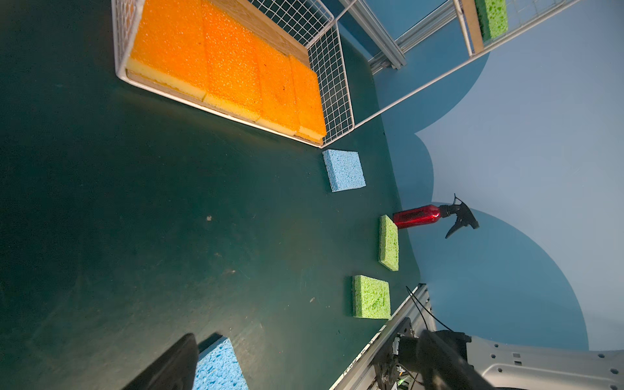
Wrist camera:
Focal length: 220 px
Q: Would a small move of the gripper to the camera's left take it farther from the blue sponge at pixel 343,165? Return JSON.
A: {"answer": "yes"}
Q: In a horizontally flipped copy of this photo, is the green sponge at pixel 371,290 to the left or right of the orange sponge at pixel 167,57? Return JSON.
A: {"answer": "left"}
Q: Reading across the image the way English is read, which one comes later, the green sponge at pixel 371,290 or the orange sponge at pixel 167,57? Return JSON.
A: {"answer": "the green sponge"}
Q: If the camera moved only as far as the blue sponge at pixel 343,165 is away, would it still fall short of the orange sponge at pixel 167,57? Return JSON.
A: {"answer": "no"}
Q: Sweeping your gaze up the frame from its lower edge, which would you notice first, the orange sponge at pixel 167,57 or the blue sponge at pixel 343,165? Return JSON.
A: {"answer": "the blue sponge"}
